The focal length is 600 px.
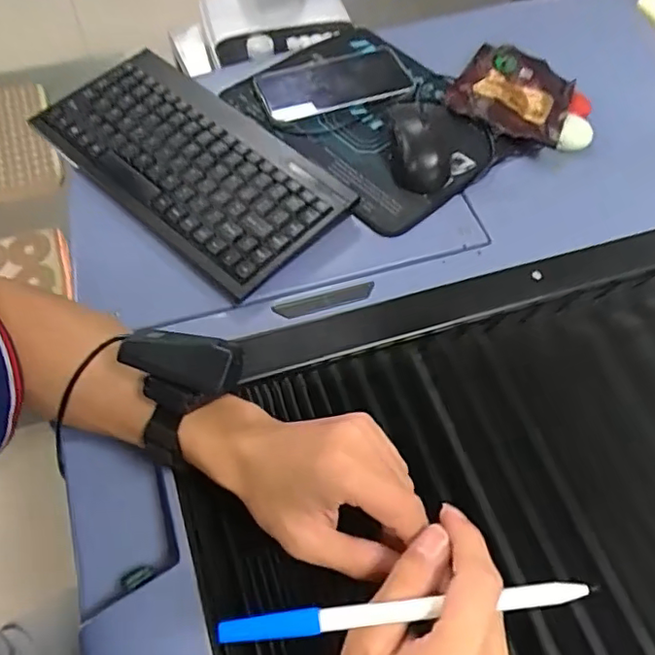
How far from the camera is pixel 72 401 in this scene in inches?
15.48

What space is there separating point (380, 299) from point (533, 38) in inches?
19.64

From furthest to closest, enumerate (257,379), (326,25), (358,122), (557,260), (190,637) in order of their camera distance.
(326,25) > (358,122) > (557,260) > (257,379) > (190,637)

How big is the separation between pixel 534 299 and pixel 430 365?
0.110 m

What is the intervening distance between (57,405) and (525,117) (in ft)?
1.695

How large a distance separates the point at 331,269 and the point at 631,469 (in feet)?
0.897

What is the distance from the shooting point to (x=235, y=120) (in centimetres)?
55.9

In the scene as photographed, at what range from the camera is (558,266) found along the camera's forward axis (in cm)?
52.0

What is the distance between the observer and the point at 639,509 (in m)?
0.426

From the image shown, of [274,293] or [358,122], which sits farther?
[358,122]

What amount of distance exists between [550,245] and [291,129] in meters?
0.275

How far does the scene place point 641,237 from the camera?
0.539 metres

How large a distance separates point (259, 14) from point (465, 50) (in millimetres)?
428

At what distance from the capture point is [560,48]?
792 millimetres

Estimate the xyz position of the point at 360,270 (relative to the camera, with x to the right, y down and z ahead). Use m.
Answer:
(0.028, -0.048, 0.507)

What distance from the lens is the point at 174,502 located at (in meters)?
0.413

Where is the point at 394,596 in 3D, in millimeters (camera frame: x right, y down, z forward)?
(32, 127, 284)

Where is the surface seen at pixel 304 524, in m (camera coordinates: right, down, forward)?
(-0.012, 0.106, 0.321)

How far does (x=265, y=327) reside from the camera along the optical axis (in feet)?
1.570

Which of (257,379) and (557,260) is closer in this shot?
(257,379)

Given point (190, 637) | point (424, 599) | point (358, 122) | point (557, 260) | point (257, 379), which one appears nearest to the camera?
point (424, 599)

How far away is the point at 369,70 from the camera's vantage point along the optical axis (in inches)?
24.56

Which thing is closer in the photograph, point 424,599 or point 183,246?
point 424,599
